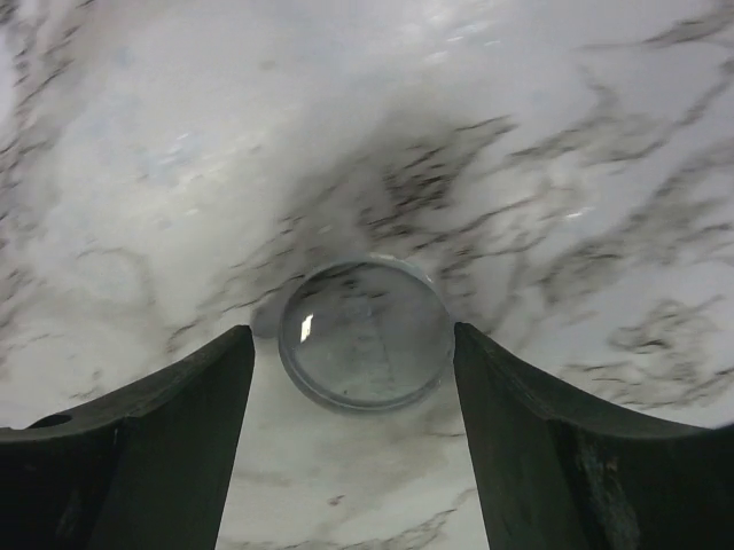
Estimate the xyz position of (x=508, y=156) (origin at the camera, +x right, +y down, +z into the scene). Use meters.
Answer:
(0.040, -0.035, 0.130)

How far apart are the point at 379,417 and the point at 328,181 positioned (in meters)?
0.087

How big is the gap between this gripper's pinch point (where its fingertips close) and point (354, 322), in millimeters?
6

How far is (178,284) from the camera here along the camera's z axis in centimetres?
15.2

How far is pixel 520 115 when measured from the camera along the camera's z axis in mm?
126

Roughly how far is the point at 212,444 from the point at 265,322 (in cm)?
5.2

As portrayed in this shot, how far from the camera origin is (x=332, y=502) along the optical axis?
0.182 m

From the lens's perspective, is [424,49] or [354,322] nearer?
[424,49]

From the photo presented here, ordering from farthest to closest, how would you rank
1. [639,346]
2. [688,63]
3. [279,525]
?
[279,525]
[639,346]
[688,63]

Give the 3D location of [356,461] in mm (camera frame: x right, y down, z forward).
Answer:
(-5, 71, 174)

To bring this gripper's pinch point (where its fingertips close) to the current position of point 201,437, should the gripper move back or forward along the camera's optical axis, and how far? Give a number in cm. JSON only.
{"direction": "back", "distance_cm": 4.7}

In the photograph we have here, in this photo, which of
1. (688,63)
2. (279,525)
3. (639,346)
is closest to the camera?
(688,63)

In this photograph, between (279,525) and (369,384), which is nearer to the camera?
(369,384)

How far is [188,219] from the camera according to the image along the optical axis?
14.3 centimetres

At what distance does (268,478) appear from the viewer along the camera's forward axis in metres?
0.180

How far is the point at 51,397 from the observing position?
172 millimetres

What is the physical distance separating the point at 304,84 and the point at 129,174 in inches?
2.45

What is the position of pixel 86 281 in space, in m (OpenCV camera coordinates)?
(-0.097, 0.001, 0.153)

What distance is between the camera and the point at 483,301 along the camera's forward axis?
14.6 centimetres

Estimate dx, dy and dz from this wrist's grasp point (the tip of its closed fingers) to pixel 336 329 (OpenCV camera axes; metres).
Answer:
(-0.005, -0.002, 0.005)

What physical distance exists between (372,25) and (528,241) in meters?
0.076

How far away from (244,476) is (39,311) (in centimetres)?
9.8

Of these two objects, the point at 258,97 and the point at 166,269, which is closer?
the point at 258,97

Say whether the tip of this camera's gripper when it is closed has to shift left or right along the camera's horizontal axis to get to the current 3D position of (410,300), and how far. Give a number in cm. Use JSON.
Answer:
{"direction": "right", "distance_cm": 1.9}

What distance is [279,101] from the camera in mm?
128

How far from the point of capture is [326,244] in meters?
0.143
